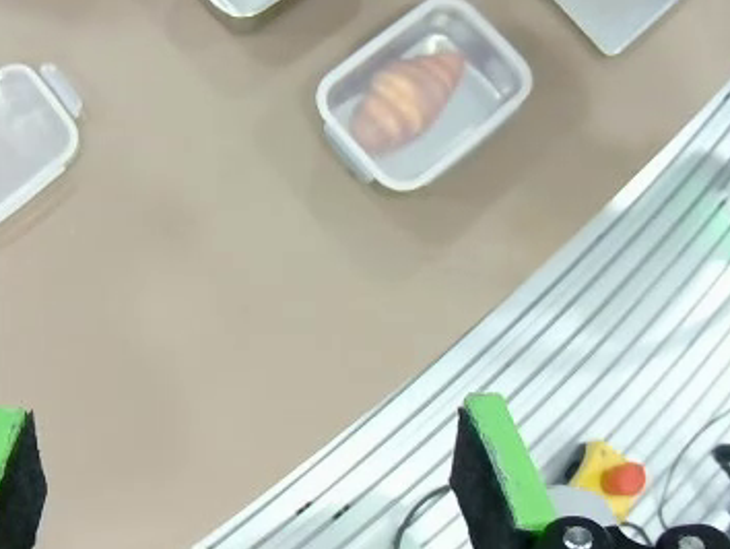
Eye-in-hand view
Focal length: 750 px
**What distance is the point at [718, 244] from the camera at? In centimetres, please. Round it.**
91 cm

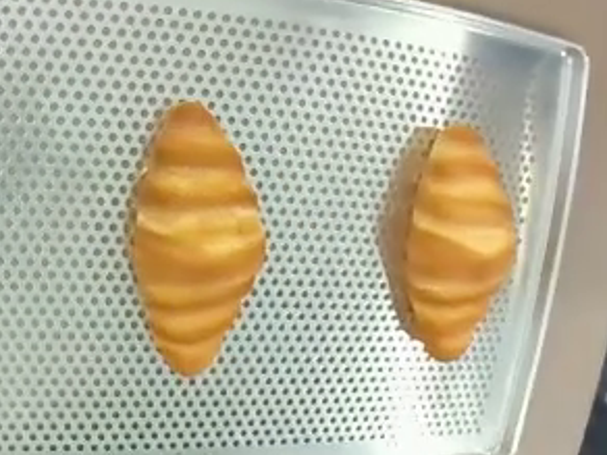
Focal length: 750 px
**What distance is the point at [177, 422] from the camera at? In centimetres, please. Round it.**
43 cm

